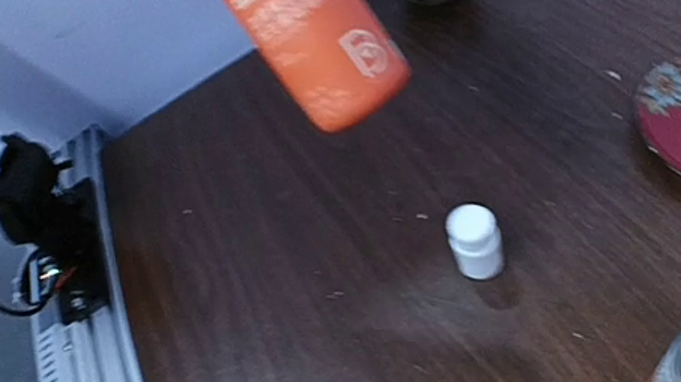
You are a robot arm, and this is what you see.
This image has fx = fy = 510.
Prompt: If we want the small white bottle @ column 474, row 240 and the orange bottle @ column 332, row 53 less likely to touch, which way should the orange bottle @ column 332, row 53 be nudged sideways in the picture, left or right?
[A] left [B] right
Response: A

Prompt: If every pixel's x is replaced by image width minus x, does the small white bottle @ column 474, row 240 then sit to the left or right of the orange bottle @ column 332, row 53?
[A] left [B] right
Response: A

Prompt: Judging sizes from this photo as if everything were the same distance away, would you overestimate or underestimate the size of the orange bottle @ column 332, row 53 relative to the small white bottle @ column 474, row 240?
[A] underestimate [B] overestimate
Response: B

